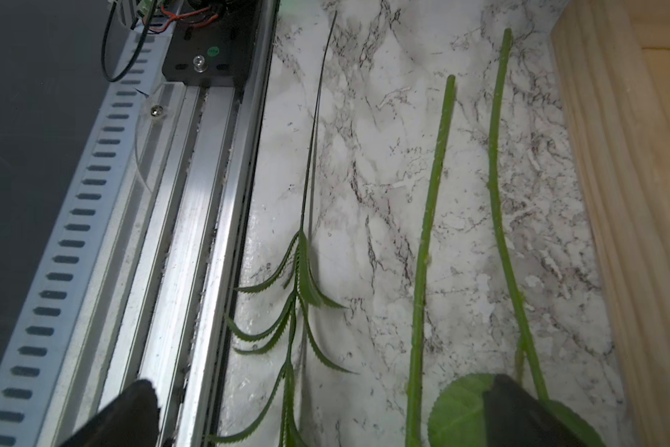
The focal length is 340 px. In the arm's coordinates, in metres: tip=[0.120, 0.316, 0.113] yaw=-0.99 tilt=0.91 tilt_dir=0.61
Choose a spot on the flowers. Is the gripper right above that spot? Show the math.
Flowers: at (424, 251)
Spot straight below the gripper: (330, 394)
Offset right in the picture ≈ 0.060 m
Offset up in the picture ≈ 0.075 m
Picture right, in the arm's axes = (cos(yaw), sin(yaw)) = (cos(-0.99), sin(-0.99)) = (0.549, -0.836)
Picture up, in the arm's axes = (-sin(yaw), cos(yaw)) = (0.836, 0.549)
Move = offset right × picture right + offset up × picture up = 0.060 × (0.549, -0.836) + 0.075 × (0.836, 0.549) = (0.096, -0.009) m
Goal = tip + move = (0.120, 0.316) + (0.096, -0.009) = (0.216, 0.307) m
Length of the move = √(0.096² + (-0.009)²) = 0.096 m
Lined up (within 0.02 m)? 0.096 ≥ 0.02, so no
